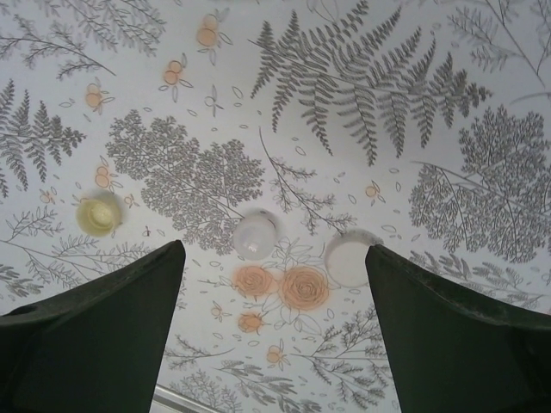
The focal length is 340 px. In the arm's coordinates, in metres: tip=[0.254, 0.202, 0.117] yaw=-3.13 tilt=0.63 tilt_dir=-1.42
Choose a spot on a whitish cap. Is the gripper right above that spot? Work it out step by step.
Whitish cap: at (256, 235)
Spot straight below the gripper: (289, 196)
Error right in the image: about -0.024 m
Error up in the image: about -0.028 m
Image right, in the arm's axes = (cos(yaw), sin(yaw)) = (cos(-3.13), sin(-3.13)) = (-1.000, -0.012)
Image up, in the arm's axes = (-sin(yaw), cos(yaw)) = (0.012, -1.000)
Move = error right * image right + error up * image up = -0.024 * (-1.000, -0.012) + (-0.028) * (0.012, -1.000) = (0.024, 0.028) m
Target = tip + move = (0.254, 0.202) + (0.024, 0.028) = (0.278, 0.230) m
Distance to move = sqrt(0.024^2 + 0.028^2) = 0.037 m
Lined up (within 0.02 m)? 0.037 >= 0.02, so no
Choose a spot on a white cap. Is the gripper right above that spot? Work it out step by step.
White cap: at (351, 258)
Spot straight below the gripper: (289, 196)
Error right in the image: about 0.046 m
Error up in the image: about -0.042 m
Image right, in the arm's axes = (cos(yaw), sin(yaw)) = (cos(-3.13), sin(-3.13)) = (-1.000, -0.012)
Image up, in the arm's axes = (-sin(yaw), cos(yaw)) = (0.012, -1.000)
Move = error right * image right + error up * image up = 0.046 * (-1.000, -0.012) + (-0.042) * (0.012, -1.000) = (-0.047, 0.041) m
Target = tip + move = (0.254, 0.202) + (-0.047, 0.041) = (0.207, 0.243) m
Distance to move = sqrt((-0.047)^2 + 0.041^2) = 0.062 m
Lined up (within 0.02 m)? 0.062 >= 0.02, so no
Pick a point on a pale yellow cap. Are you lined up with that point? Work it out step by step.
Pale yellow cap: at (99, 213)
Spot straight below the gripper: (289, 196)
Error right in the image: about -0.142 m
Error up in the image: about -0.013 m
Image right, in the arm's axes = (cos(yaw), sin(yaw)) = (cos(-3.13), sin(-3.13)) = (-1.000, -0.012)
Image up, in the arm's axes = (-sin(yaw), cos(yaw)) = (0.012, -1.000)
Move = error right * image right + error up * image up = -0.142 * (-1.000, -0.012) + (-0.013) * (0.012, -1.000) = (0.142, 0.015) m
Target = tip + move = (0.254, 0.202) + (0.142, 0.015) = (0.396, 0.217) m
Distance to move = sqrt(0.142^2 + 0.015^2) = 0.143 m
Lined up (within 0.02 m)? 0.143 >= 0.02, so no
